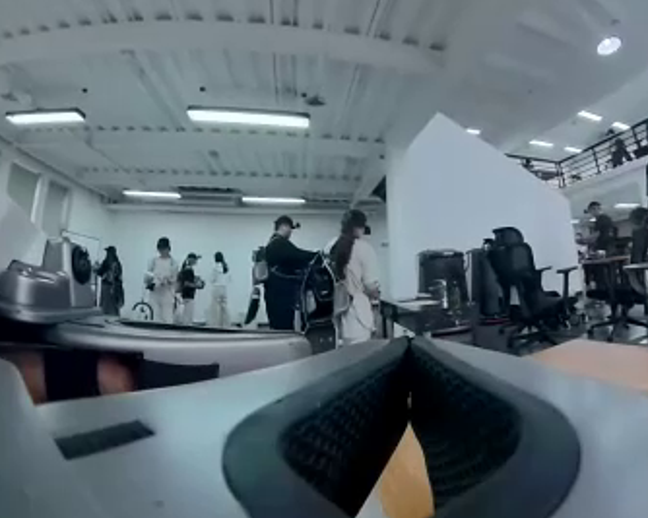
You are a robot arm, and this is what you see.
**Question:** How far from the camera would you say the point at (226, 53) is, in cm? Number only.
**Answer:** 208

**Question:** How far from the camera would you say the point at (486, 332) is, in cm? Number only.
**Answer:** 296

**Question:** How far from the camera would you say the point at (387, 33) is, in cm? Number only.
**Answer:** 171

**Question:** How far from the camera would you say the point at (542, 196) is, in cm? Number only.
**Answer:** 404

